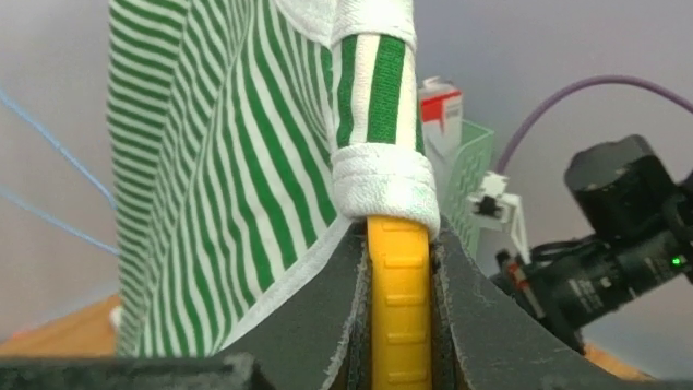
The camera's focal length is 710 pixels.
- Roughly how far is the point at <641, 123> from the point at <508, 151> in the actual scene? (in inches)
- Close to 8.0 inches.
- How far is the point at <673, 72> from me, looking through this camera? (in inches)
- 32.9 inches.
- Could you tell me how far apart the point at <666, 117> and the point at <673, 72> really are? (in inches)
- Looks like 2.3 inches.
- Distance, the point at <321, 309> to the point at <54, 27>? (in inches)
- It comes to 35.4 inches.
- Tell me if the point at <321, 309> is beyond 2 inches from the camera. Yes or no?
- Yes
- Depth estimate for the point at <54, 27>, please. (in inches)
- Roughly 35.0 inches.
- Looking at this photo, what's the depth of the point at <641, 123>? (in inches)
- The camera is 35.0 inches from the point at <641, 123>.
